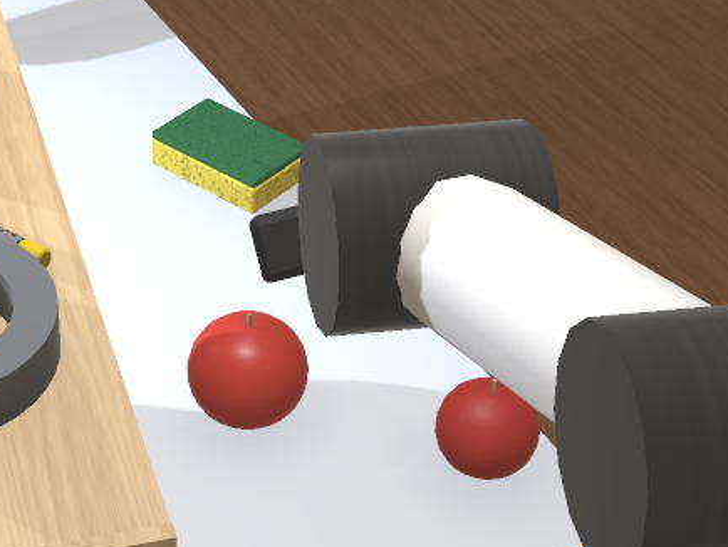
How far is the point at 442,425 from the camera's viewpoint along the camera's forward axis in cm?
105.0

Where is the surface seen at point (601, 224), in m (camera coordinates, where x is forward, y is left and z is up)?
(2.548, -0.346, 0.072)

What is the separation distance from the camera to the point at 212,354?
41.41 inches

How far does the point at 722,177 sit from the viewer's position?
2665mm

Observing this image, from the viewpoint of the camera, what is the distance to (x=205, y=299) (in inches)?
46.82

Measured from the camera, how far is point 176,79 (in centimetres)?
141.1

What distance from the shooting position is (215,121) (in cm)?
131.1

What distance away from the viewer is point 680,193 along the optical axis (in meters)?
2.622

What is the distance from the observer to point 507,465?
104.2 cm

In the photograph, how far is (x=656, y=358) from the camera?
50.3cm

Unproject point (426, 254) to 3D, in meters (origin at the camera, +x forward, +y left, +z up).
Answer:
(0.630, -0.023, 0.007)
